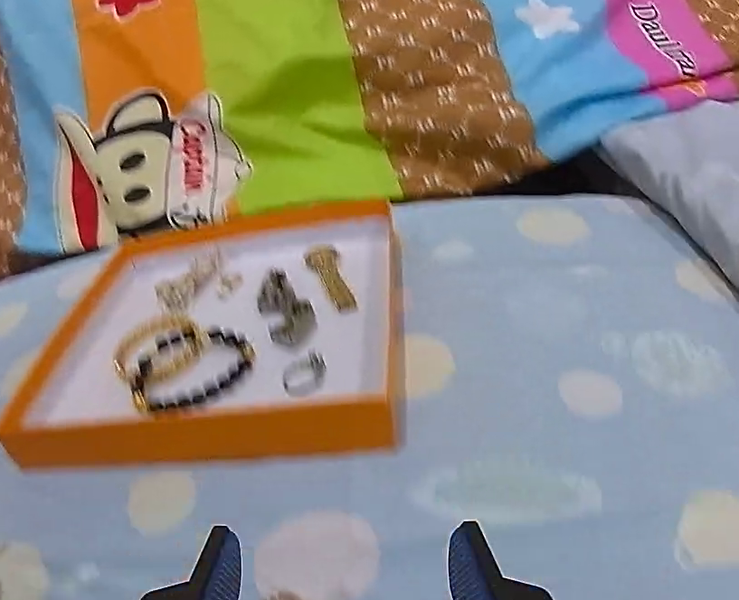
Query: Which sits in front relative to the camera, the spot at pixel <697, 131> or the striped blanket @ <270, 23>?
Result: The spot at pixel <697, 131>.
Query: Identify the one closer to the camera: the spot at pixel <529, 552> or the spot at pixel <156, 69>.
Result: The spot at pixel <529, 552>.
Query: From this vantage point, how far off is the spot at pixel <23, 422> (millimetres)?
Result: 261mm.
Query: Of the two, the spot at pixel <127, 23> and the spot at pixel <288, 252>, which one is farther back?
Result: The spot at pixel <127, 23>.
